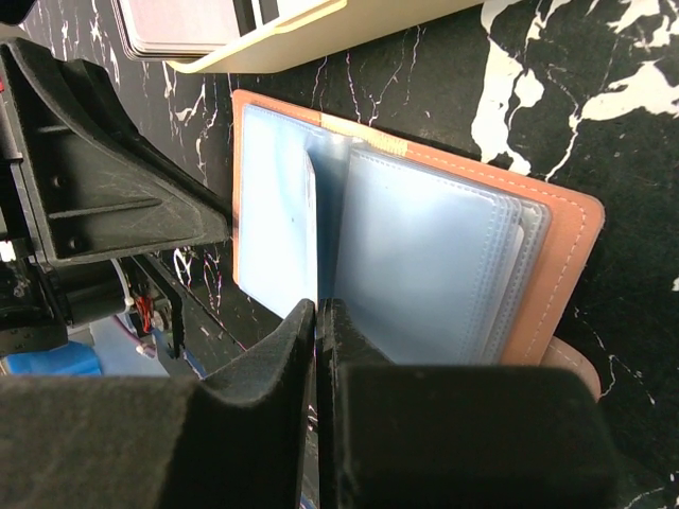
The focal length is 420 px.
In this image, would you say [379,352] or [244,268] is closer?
[379,352]

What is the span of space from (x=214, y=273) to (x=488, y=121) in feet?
0.667

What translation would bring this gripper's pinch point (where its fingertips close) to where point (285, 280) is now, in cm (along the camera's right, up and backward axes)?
(-1.7, 0.7, -4.5)

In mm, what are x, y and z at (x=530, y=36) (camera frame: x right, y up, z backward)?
(47, 55, -102)

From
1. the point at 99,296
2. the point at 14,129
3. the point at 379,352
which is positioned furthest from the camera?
the point at 99,296

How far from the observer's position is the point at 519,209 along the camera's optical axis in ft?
0.351

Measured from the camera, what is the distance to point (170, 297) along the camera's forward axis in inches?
13.32

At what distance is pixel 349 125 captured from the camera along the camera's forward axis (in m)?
0.149

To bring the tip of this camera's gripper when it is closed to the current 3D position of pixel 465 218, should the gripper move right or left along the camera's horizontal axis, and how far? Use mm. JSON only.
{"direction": "right", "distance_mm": 43}

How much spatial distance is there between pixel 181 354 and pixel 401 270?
286mm

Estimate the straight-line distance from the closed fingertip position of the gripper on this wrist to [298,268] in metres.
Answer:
0.039

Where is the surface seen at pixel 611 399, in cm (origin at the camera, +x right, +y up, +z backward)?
(7.3, -3.8, -11.1)

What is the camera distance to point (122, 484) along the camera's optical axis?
0.094 feet

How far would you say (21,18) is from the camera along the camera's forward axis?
0.216 metres

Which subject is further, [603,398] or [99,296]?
[99,296]

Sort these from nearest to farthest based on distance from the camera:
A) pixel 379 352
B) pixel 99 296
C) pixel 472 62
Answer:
pixel 379 352, pixel 472 62, pixel 99 296

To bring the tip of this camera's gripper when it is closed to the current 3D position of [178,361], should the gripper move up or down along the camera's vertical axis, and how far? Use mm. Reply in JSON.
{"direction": "down", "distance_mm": 76}

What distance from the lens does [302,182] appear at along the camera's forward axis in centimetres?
16.5

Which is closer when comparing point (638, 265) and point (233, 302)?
point (638, 265)

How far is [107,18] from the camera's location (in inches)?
11.34

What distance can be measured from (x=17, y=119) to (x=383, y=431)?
0.706ft

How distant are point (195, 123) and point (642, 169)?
0.215 meters

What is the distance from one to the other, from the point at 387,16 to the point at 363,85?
4.2 centimetres

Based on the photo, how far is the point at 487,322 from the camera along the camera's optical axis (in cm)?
12.2

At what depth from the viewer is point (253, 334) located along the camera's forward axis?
9.99 inches

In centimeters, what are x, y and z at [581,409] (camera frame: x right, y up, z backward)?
(1.9, -1.2, -3.3)

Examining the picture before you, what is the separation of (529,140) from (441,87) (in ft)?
0.102
